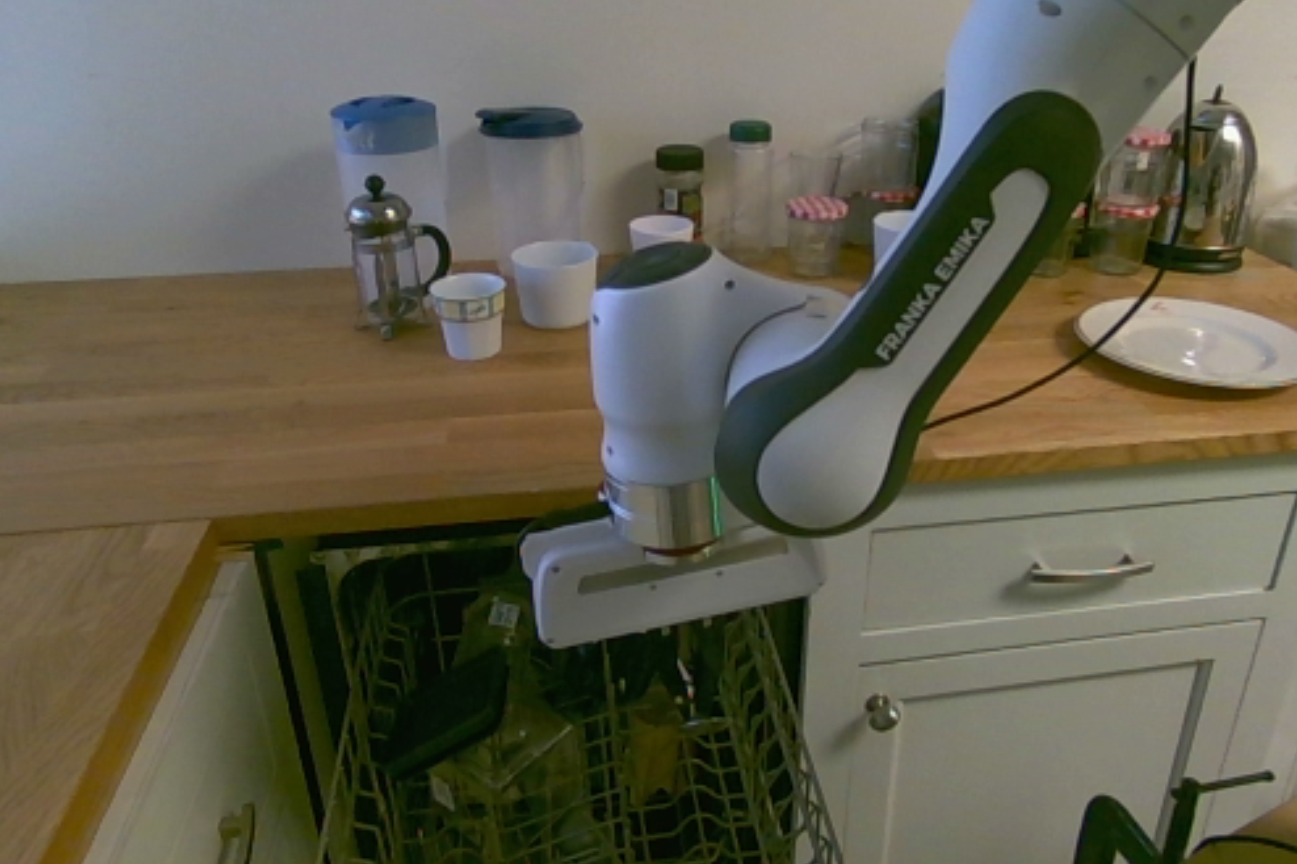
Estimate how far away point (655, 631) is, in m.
0.715
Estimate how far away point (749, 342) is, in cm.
60.6
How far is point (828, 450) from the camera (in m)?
0.520
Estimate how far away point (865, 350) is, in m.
0.511
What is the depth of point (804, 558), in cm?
70.7
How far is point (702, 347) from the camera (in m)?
0.603
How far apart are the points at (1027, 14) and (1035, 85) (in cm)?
3.8
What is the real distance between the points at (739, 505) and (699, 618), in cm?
19.0
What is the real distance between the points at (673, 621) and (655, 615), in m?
0.020
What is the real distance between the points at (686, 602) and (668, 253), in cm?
23.9
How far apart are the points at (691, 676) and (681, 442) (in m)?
0.208
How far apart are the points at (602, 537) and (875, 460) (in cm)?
21.7
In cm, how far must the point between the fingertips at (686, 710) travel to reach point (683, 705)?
2.0
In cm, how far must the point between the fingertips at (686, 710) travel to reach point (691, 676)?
4.2
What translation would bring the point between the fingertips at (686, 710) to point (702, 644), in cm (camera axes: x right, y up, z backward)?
1.1, 5.8, 3.6
